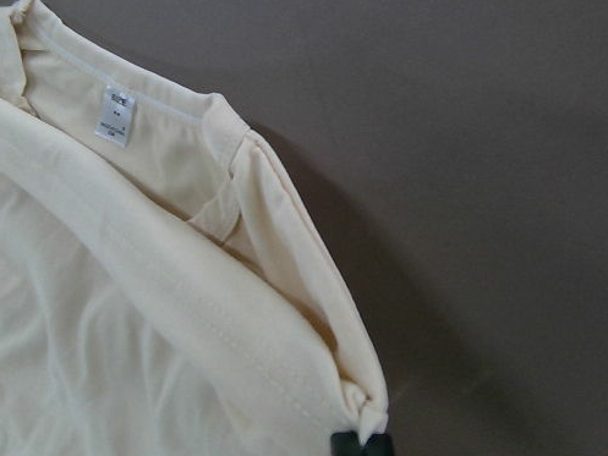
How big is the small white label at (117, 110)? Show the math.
Actual span ≈ 2.4 cm
Edges: (110, 140), (122, 92)
Span in pixels = √((122 − 110)² + (140 − 92)²) = 49 px
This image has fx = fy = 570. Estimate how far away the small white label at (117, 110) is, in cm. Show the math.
Distance = focal length × actual span ÷ span in pixels = 570 × 2.4 ÷ 49 = 27.9 cm
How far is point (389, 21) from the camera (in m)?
0.235
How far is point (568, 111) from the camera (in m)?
0.212
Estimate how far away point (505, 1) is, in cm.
21.8
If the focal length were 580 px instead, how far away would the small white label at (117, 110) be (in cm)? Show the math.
Distance = focal length × actual span ÷ span in pixels = 580 × 2.4 ÷ 49 = 28.4 cm
